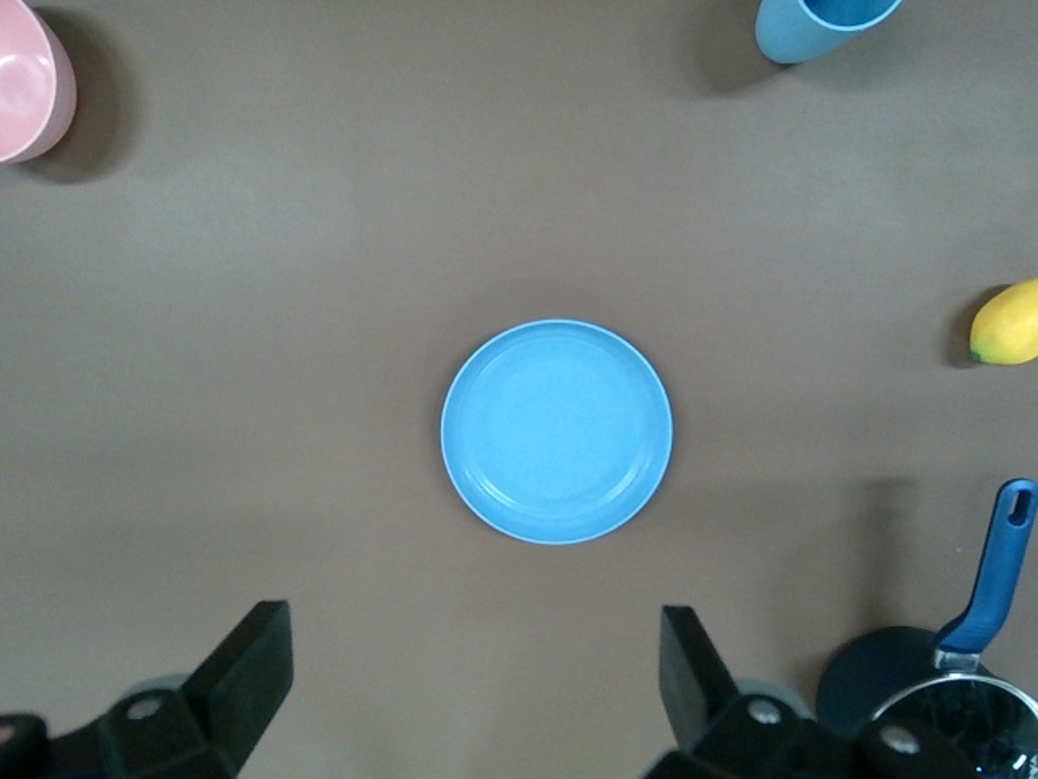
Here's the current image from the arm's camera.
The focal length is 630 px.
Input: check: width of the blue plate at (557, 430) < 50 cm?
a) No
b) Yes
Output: b
